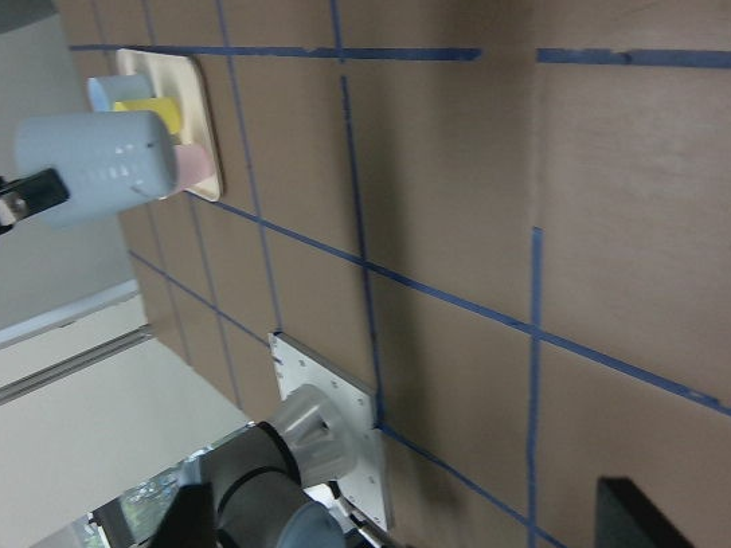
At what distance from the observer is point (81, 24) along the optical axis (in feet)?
3.896

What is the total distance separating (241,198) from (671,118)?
654 mm

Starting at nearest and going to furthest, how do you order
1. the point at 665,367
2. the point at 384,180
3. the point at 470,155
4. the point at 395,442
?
the point at 665,367, the point at 470,155, the point at 384,180, the point at 395,442

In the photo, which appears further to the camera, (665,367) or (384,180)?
(384,180)

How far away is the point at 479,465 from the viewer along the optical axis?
0.711 m

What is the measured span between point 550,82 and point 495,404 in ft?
1.098

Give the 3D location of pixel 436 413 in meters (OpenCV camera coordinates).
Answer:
(0.083, 0.164, 0.741)

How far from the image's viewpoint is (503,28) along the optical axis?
47.4 cm

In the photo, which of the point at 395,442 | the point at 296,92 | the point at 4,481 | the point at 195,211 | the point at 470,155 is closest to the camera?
the point at 470,155

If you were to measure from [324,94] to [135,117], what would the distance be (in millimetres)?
328

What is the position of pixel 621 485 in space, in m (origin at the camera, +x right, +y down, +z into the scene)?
(0.056, 0.046, 0.137)

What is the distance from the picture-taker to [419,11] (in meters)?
0.531

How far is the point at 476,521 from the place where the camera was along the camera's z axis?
76.3 cm

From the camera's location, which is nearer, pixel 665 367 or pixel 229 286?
pixel 665 367

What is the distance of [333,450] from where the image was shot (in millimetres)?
889

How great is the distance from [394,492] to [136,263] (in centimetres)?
91.8

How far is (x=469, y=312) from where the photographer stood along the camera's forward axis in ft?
2.059

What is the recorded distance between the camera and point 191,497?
0.452 ft

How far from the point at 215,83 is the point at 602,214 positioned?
0.590m

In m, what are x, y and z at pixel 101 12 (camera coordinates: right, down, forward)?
(-0.465, -0.460, 1.086)

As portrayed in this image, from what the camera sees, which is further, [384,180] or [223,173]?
[223,173]

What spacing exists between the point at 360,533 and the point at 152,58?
2.665ft

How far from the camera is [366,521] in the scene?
0.967 meters
